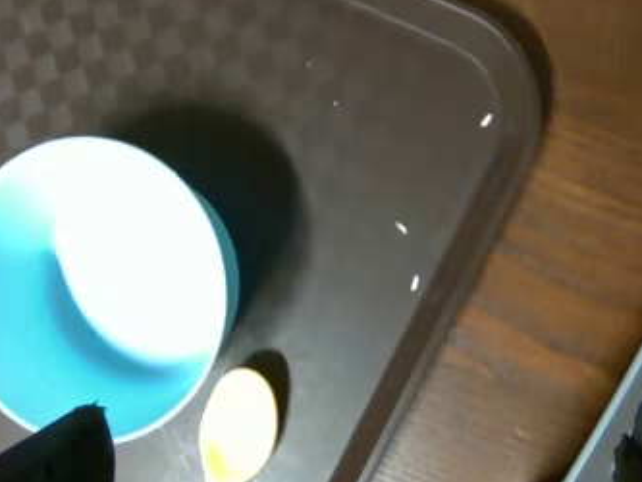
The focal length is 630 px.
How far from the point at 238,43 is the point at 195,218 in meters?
0.08

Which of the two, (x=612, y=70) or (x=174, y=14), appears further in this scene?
(x=174, y=14)

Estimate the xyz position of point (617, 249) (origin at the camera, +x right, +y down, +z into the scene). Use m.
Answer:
(0.122, 0.004, 0.250)

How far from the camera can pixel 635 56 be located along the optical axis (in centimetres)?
24.6

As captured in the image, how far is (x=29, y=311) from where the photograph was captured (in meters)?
0.29

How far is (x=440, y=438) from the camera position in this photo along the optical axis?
269 millimetres

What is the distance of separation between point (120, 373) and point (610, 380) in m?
0.21

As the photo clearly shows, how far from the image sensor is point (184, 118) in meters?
0.29

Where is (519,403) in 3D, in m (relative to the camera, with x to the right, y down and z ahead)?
(0.084, 0.069, 0.261)

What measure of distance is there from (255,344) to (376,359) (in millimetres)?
55

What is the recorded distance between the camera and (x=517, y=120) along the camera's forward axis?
0.25 m

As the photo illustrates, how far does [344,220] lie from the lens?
273 mm

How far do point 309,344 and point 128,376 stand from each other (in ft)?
0.28

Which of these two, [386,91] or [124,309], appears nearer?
[386,91]

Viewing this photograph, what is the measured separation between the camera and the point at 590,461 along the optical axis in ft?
0.71

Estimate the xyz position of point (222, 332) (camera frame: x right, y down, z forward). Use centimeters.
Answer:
(-4.0, 3.7, 26.0)

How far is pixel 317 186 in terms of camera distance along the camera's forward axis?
27.5cm

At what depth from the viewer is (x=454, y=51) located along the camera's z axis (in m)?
0.26

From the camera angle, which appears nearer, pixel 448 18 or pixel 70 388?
pixel 448 18

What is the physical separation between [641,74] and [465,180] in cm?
8.3

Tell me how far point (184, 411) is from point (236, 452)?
1.29 inches
